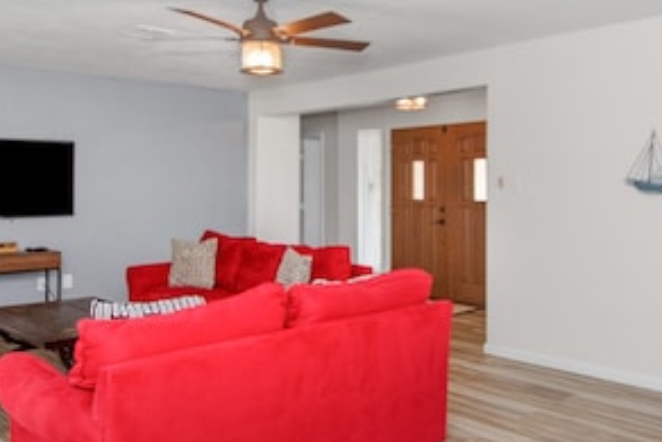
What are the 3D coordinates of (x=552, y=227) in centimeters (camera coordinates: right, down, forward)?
(167, 5, 507)

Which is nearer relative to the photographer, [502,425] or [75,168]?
[502,425]

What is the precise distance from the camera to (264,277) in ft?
19.1

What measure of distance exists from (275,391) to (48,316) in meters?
2.66

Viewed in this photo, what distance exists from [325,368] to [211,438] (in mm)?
556

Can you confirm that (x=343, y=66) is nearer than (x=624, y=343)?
No

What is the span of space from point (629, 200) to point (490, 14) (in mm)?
1596

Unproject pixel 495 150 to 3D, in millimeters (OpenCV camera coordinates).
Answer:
(1334, -572, 5427)

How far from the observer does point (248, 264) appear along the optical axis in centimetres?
605

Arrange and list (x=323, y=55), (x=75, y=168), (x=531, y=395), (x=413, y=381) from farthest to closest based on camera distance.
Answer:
(x=75, y=168)
(x=323, y=55)
(x=531, y=395)
(x=413, y=381)

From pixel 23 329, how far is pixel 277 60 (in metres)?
2.35

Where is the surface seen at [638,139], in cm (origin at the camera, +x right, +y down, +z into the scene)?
(210, -56, 449)

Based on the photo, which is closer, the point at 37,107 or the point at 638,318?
the point at 638,318

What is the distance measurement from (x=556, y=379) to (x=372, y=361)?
7.18ft

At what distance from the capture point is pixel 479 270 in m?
7.37

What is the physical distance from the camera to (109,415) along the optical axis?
7.93 feet

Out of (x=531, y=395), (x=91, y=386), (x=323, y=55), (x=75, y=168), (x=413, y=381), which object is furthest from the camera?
(x=75, y=168)

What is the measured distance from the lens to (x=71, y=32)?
16.7ft

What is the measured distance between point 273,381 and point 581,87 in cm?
325

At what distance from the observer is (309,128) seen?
9.33m

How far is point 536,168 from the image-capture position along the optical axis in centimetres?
516

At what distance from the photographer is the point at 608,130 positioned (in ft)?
15.3

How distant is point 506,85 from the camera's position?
5309 mm
